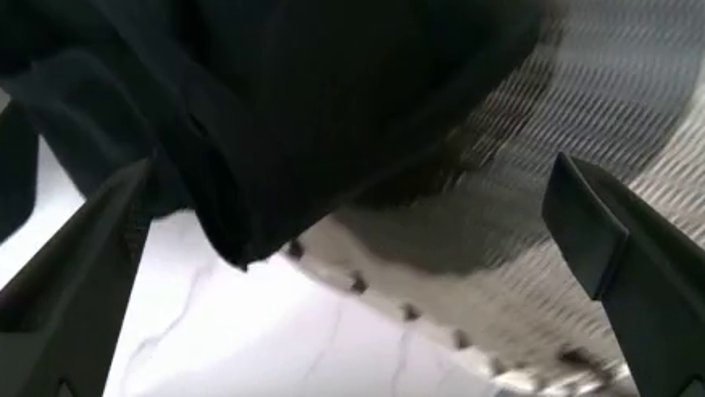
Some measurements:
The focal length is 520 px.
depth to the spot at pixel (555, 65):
0.64 m.
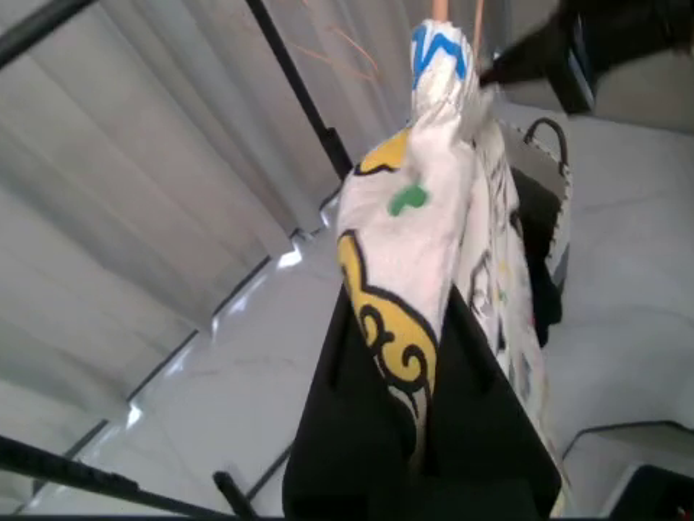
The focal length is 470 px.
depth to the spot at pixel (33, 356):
1.37 m.
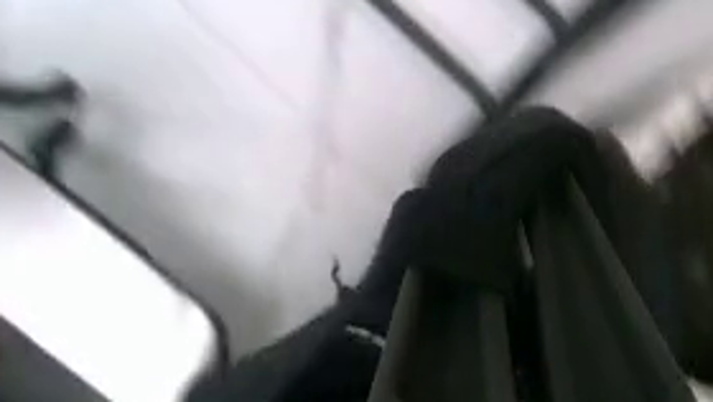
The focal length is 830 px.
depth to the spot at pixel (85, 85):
0.88 m.
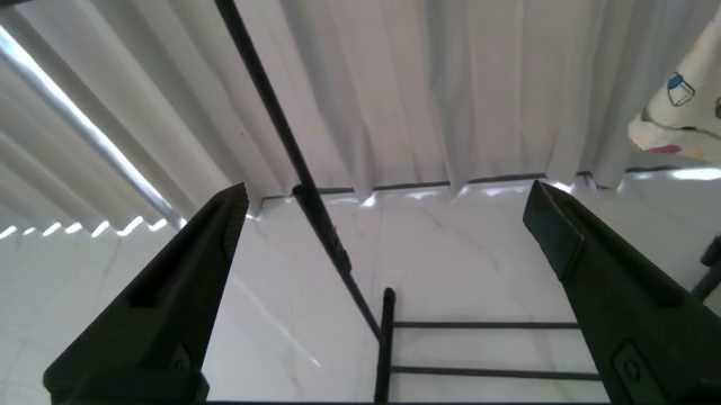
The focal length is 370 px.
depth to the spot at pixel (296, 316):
1.33 m.
